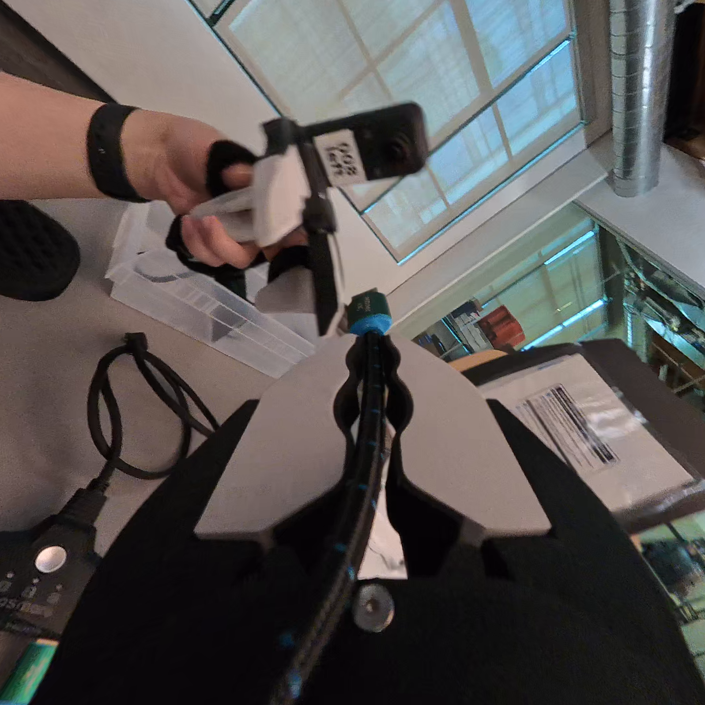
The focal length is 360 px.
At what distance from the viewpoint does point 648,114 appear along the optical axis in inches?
91.72

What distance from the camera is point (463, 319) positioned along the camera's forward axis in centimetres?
385.4

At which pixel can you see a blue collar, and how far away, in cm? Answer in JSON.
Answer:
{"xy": [371, 324], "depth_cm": 14.5}

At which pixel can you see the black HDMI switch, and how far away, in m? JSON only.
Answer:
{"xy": [23, 578], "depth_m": 0.224}

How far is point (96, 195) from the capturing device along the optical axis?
0.300 metres

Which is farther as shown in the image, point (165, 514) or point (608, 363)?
point (608, 363)

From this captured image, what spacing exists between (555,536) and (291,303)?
20.1 centimetres

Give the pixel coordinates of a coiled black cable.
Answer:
(137,404)

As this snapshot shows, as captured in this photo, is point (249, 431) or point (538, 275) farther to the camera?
point (538, 275)

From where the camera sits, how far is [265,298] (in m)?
0.246

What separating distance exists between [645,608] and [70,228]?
1.906 feet

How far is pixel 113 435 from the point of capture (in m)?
0.296

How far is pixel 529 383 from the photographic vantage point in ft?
1.689

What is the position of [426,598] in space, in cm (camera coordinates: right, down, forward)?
(1.1, 3.5, 5.0)

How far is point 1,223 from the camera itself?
1.198ft

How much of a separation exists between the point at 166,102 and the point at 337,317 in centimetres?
286.3

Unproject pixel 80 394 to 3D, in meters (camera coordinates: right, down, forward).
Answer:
(-0.247, 0.039, 0.345)

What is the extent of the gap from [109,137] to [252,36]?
8.860ft

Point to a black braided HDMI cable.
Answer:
(369, 441)

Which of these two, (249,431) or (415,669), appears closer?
(415,669)

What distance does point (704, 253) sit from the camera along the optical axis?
235.4 cm
